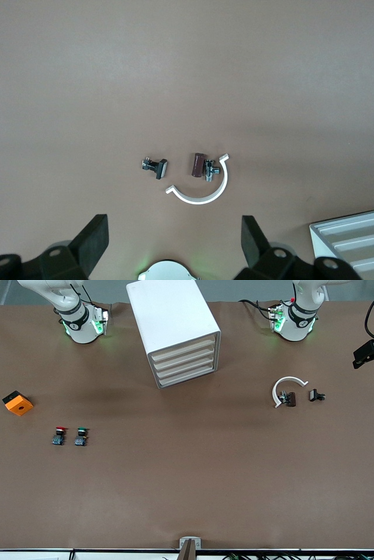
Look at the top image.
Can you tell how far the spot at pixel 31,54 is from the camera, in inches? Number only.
22.7
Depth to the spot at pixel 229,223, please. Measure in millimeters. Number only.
666
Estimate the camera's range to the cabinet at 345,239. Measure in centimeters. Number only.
58.3
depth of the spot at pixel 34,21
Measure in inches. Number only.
22.1
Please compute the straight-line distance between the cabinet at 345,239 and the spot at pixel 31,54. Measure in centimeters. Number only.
94.2
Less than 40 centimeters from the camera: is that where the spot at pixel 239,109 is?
Nope.
